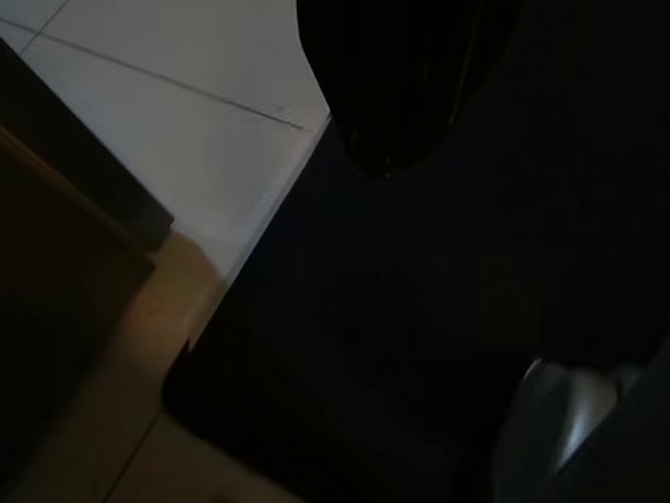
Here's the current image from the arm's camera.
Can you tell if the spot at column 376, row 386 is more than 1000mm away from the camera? nope
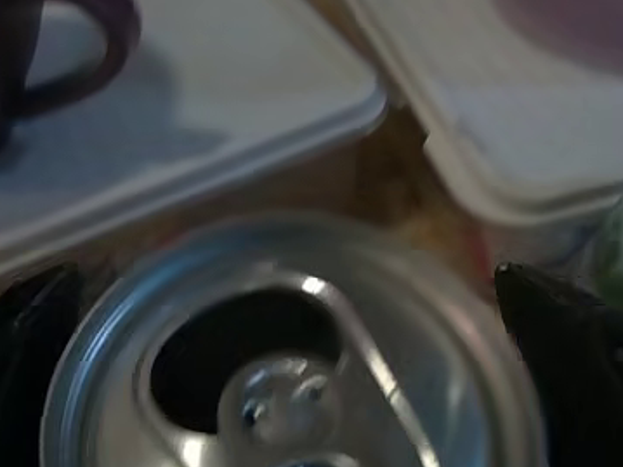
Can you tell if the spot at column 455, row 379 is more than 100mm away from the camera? nope
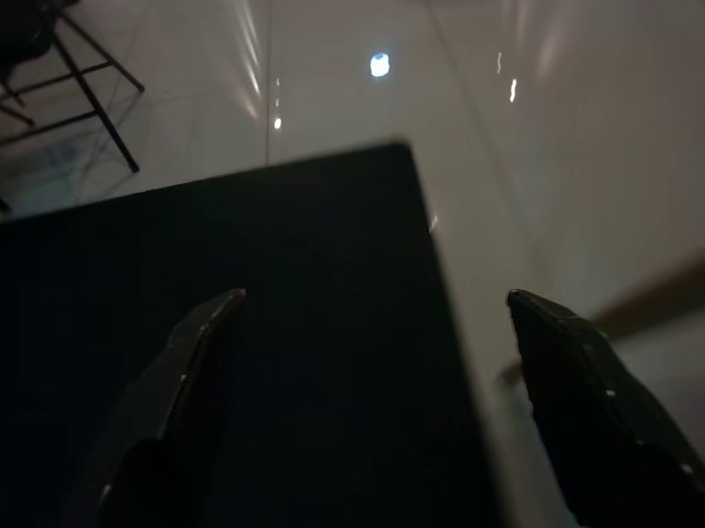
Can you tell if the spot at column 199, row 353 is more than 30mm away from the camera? yep
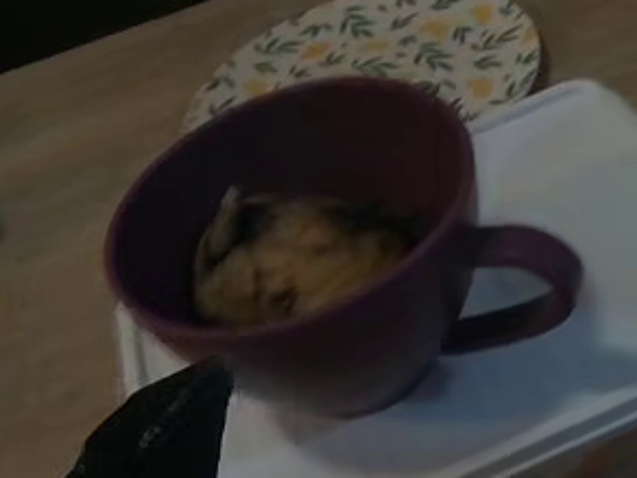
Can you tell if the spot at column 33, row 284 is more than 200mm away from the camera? yep
